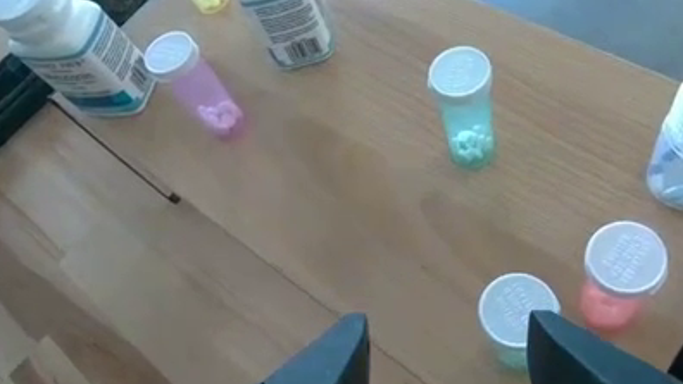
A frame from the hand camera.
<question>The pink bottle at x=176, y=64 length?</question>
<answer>~6.7 centimetres</answer>
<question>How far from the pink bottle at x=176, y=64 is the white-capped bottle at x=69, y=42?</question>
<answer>~7.4 centimetres</answer>
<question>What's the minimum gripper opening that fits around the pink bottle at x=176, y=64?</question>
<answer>~2.3 centimetres</answer>
